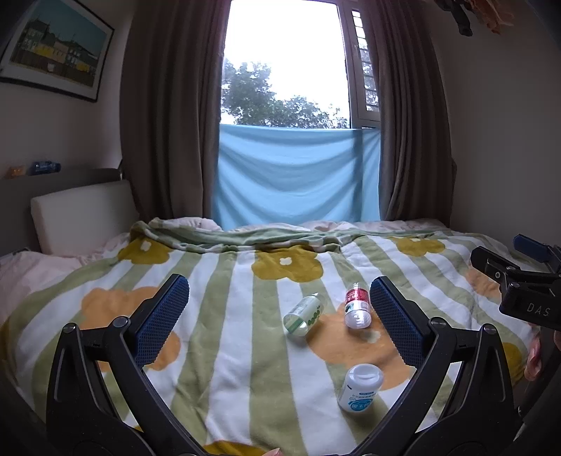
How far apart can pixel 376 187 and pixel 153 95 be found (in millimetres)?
1503

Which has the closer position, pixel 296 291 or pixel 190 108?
pixel 296 291

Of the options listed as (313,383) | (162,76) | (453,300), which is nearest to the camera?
(313,383)

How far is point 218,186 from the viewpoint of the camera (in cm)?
127.3

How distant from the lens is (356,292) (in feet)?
1.616

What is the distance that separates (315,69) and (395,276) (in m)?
1.338

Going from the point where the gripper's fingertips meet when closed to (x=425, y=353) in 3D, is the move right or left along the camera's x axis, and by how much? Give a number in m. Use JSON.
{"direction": "right", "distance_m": 0.054}

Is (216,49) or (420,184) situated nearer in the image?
(216,49)

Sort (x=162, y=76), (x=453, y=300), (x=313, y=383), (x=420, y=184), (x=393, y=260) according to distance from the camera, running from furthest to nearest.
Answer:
(x=420, y=184) → (x=162, y=76) → (x=393, y=260) → (x=453, y=300) → (x=313, y=383)

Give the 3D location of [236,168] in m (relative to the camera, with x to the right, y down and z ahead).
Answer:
(-0.270, -0.279, 1.263)

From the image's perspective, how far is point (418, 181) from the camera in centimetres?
119.0

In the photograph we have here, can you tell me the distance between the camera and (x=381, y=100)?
1.114m

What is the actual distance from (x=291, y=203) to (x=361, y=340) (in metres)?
1.013

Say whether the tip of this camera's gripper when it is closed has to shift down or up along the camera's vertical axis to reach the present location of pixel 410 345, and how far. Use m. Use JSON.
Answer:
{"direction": "down", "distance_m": 0.018}

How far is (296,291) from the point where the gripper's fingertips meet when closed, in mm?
504

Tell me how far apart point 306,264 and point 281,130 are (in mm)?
866

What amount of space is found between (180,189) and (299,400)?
104.4 cm

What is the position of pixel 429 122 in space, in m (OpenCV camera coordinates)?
(0.999, -0.627, 1.107)

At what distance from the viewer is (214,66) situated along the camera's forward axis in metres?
0.938

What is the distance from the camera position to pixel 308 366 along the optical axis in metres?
0.334

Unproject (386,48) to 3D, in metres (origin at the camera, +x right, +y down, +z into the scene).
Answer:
(0.694, -1.095, 0.978)

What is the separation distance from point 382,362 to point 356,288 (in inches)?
8.56

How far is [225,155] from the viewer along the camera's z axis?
1238 millimetres

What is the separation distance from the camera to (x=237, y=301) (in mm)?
540

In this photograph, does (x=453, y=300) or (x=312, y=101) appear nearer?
(x=453, y=300)

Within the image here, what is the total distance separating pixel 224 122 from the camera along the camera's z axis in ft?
4.017

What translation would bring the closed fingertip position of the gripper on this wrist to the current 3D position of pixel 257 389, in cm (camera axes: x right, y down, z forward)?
(-4.0, 26.5, 15.1)
